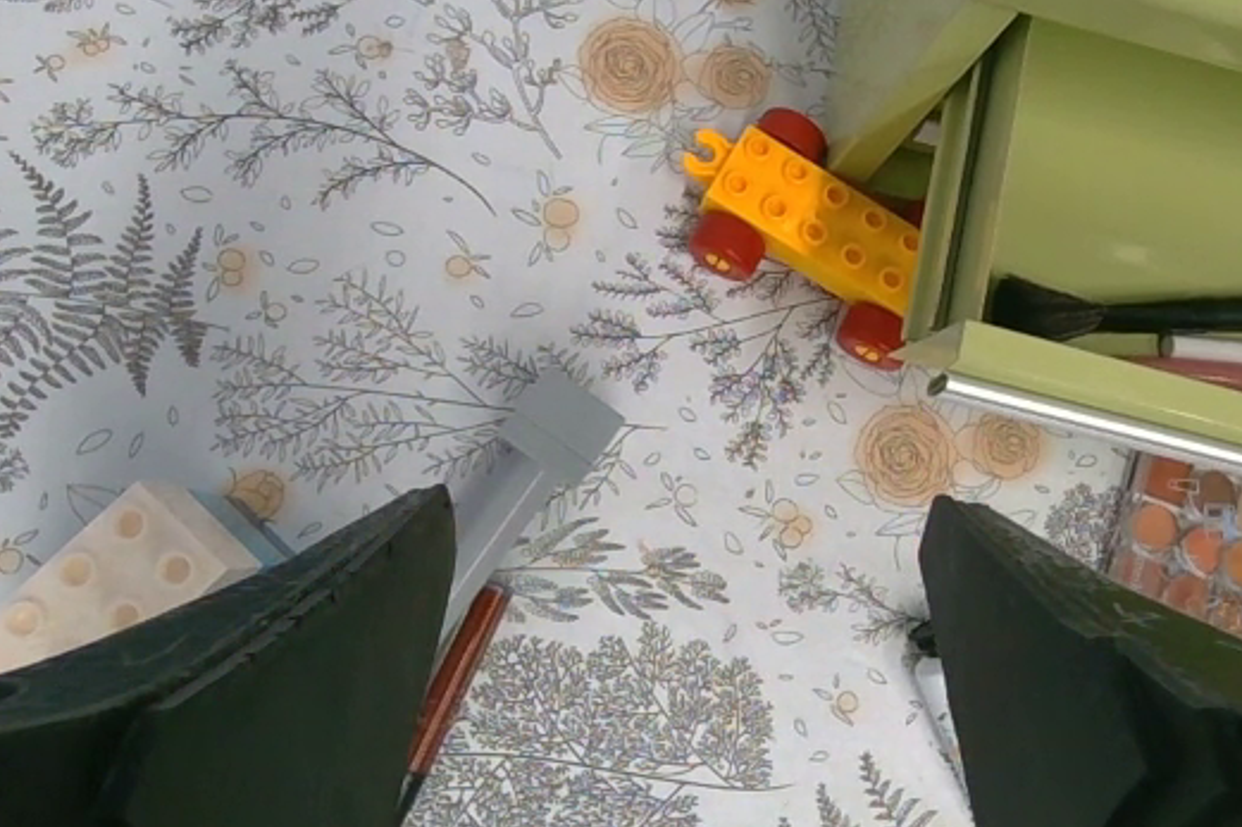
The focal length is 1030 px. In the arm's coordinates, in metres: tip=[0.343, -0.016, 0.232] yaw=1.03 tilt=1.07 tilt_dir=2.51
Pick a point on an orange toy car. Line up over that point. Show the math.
Orange toy car: pixel (780, 208)
Where the gripper would land: (589, 567)
Error right in the image ≈ 0.063 m
Error up in the image ≈ 0.124 m
Image right, in the arm's axes = (cos(yaw), sin(yaw)) = (cos(1.03), sin(1.03)) = (0.515, 0.857)
Image up, in the arm's axes = (-sin(yaw), cos(yaw)) = (-0.857, 0.515)
Move = error right × image right + error up × image up = 0.063 × (0.515, 0.857) + 0.124 × (-0.857, 0.515) = (-0.074, 0.118) m
New position = tip + move = (0.343, -0.016) + (-0.074, 0.118) = (0.269, 0.102) m
Distance to move = √((-0.074)² + 0.118²) = 0.139 m
Lined up before moving (within 0.02 m)? 0.139 ≥ 0.02, so no
